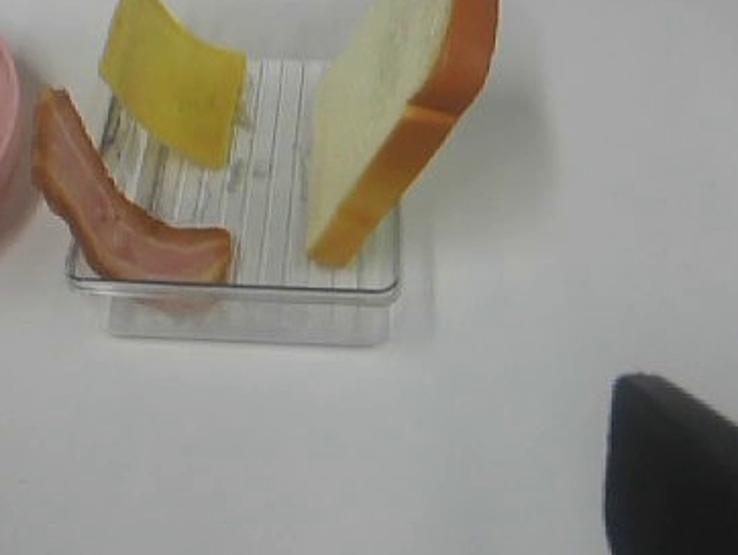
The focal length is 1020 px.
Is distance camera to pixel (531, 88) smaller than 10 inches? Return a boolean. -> False
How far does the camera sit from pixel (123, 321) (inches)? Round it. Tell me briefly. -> Approximately 17 inches.
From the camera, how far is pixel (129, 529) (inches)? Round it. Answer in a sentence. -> I'd say 15 inches.
